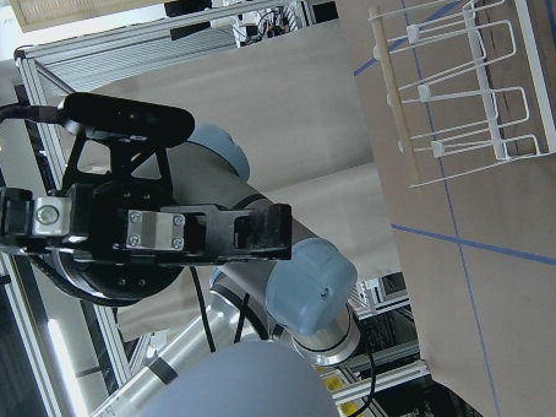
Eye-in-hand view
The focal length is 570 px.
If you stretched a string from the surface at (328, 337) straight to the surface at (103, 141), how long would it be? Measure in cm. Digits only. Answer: 26.8
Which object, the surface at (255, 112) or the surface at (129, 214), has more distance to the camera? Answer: surface at (255, 112)
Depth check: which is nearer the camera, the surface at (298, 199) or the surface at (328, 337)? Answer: surface at (328, 337)
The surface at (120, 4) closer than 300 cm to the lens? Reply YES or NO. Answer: YES.
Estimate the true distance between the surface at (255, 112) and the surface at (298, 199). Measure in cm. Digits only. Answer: 32.3
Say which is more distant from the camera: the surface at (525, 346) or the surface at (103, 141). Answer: surface at (525, 346)
